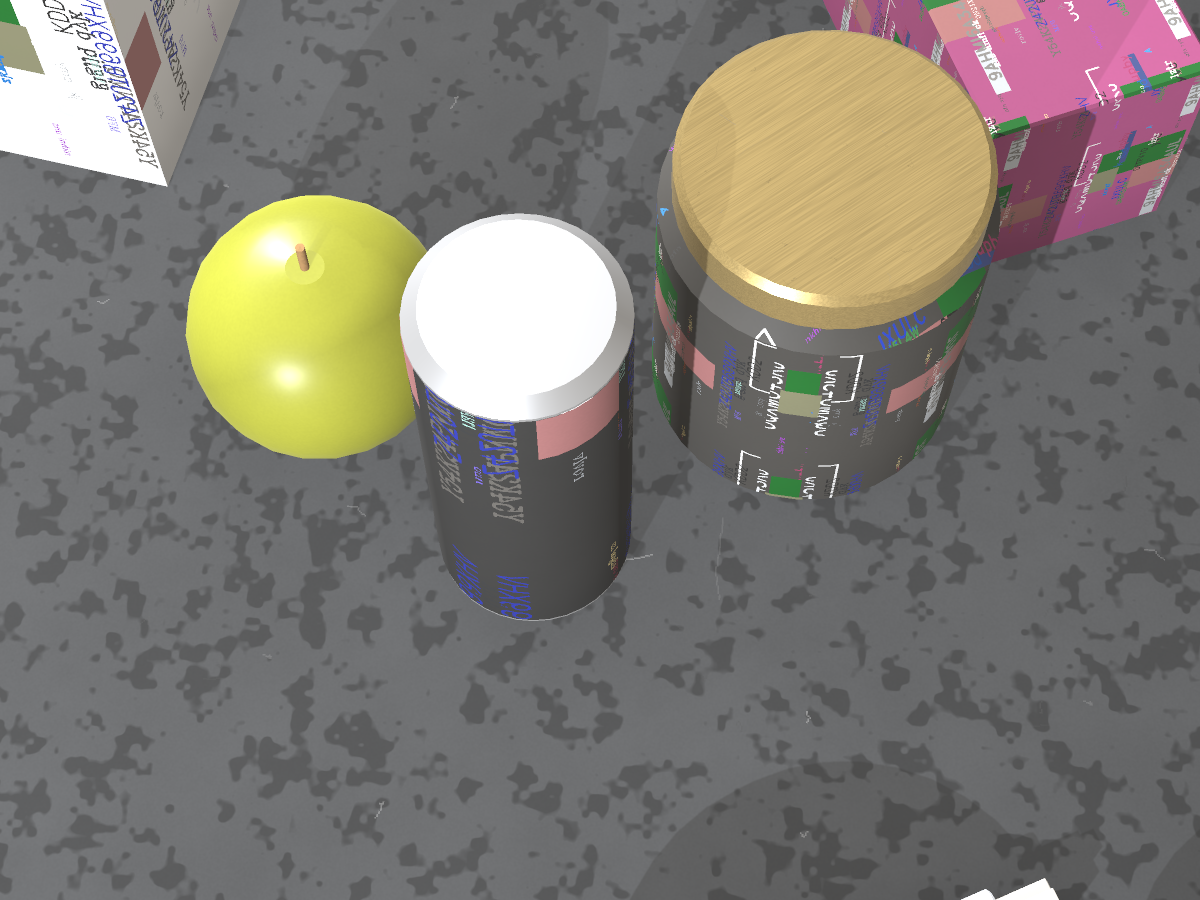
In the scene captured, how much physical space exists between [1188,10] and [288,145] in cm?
28.2

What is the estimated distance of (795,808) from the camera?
1.926ft

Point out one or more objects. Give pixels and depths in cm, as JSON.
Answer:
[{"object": "can", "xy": [524, 410], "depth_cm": 49.0}]

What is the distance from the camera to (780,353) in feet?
1.78

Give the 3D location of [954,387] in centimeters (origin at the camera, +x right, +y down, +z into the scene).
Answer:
(10.2, -1.8, 63.9)

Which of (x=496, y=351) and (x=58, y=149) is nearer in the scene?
(x=496, y=351)

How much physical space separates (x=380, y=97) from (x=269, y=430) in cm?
13.8

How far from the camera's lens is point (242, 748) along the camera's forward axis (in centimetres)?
59.5

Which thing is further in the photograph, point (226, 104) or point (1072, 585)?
point (226, 104)

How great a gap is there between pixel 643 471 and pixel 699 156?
11.8 cm

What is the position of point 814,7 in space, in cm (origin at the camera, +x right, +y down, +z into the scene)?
(6.7, -13.8, 69.5)

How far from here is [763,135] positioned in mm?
542

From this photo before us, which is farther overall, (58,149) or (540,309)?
(58,149)

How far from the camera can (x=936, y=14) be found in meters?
0.60

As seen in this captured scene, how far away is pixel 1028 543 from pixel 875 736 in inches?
2.83

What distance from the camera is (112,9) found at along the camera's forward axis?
59.2cm

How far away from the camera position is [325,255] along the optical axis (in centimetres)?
58.2

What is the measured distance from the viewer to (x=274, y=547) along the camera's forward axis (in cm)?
61.9
